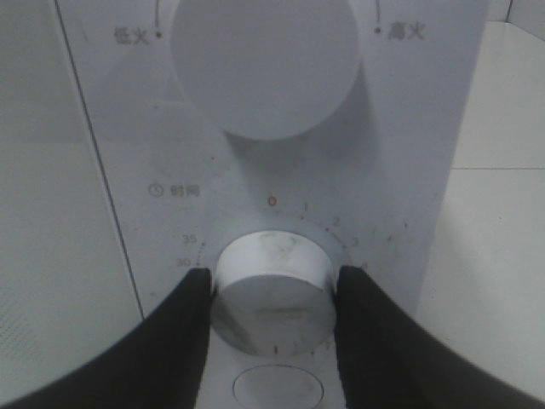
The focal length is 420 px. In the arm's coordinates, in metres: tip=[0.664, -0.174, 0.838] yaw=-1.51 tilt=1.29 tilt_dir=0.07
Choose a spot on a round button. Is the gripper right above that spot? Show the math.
Round button: at (277, 391)
Going straight down, the gripper lands at: (273, 298)
Offset right in the image ≈ 0.002 m
Offset up in the image ≈ 0.009 m (measured parallel to the ground, though from here the point appears below the landing spot)
Image right, in the arm's axes = (cos(yaw), sin(yaw)) = (cos(-1.51), sin(-1.51)) = (0.061, -0.998)
Image up, in the arm's axes = (-sin(yaw), cos(yaw)) = (0.998, 0.061)
Move = offset right * image right + offset up * image up = 0.002 * (0.061, -0.998) + 0.009 * (0.998, 0.061) = (0.009, -0.001) m
New position = tip + move = (0.664, -0.174) + (0.009, -0.001) = (0.673, -0.175) m
Length of the move = sqrt(0.009^2 + (-0.001)^2) = 0.009 m
Lined up (within 0.02 m)? 0.009 < 0.02, so yes
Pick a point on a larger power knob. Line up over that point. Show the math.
Larger power knob: at (266, 64)
Going straight down, the gripper lands at: (273, 298)
Offset right in the image ≈ -0.002 m
Offset up in the image ≈ 0.004 m
Image right, in the arm's axes = (cos(yaw), sin(yaw)) = (cos(-1.51), sin(-1.51)) = (0.061, -0.998)
Image up, in the arm's axes = (-sin(yaw), cos(yaw)) = (0.998, 0.061)
Move = offset right * image right + offset up * image up = -0.002 * (0.061, -0.998) + 0.004 * (0.998, 0.061) = (0.004, 0.002) m
New position = tip + move = (0.664, -0.174) + (0.004, 0.002) = (0.668, -0.172) m
Length of the move = sqrt(0.004^2 + 0.002^2) = 0.004 m
Lined up before the move (within 0.02 m)? 0.004 < 0.02, so yes
